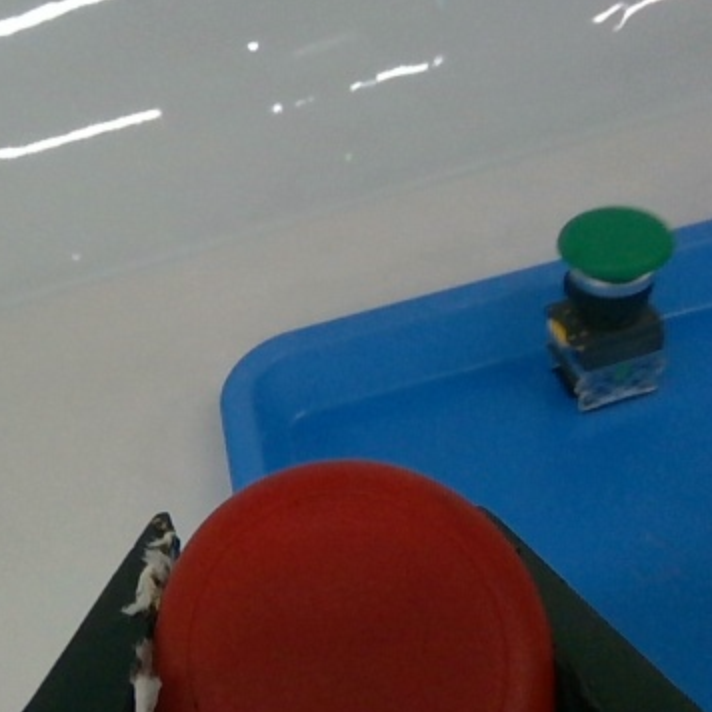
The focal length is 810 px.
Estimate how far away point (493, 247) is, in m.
0.414
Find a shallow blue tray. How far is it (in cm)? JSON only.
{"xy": [701, 509], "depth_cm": 28.5}
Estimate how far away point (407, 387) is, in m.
0.352
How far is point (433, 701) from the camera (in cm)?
6.8
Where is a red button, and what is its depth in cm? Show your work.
Pixel: (355, 641)
Endpoints: (157, 641), (549, 641)
Span in pixels = 549 - 157 = 392 px
True span ~ 3.5 cm
Distance from the camera = focal length * true span / span in pixels = 810 * 3.5 / 392 = 7.2 cm
